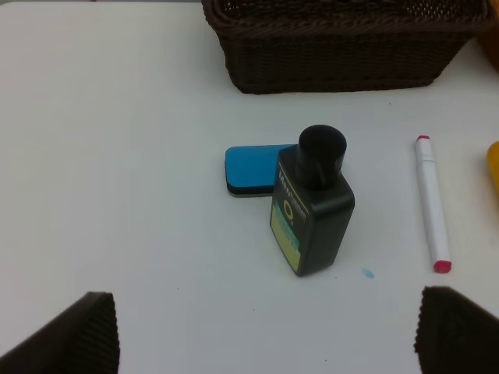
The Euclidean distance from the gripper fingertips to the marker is 37.9 cm.
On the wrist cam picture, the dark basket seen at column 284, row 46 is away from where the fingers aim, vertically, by 2.4 cm up.
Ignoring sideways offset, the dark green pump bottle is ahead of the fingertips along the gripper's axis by 19.4 cm.
